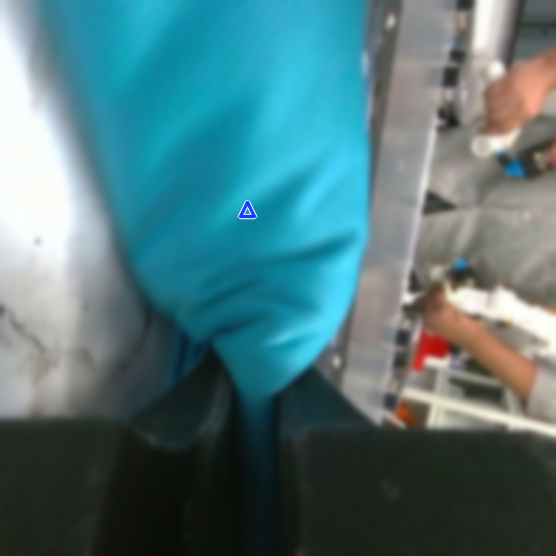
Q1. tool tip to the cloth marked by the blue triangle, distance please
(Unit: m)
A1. Approx. 0.061 metres.

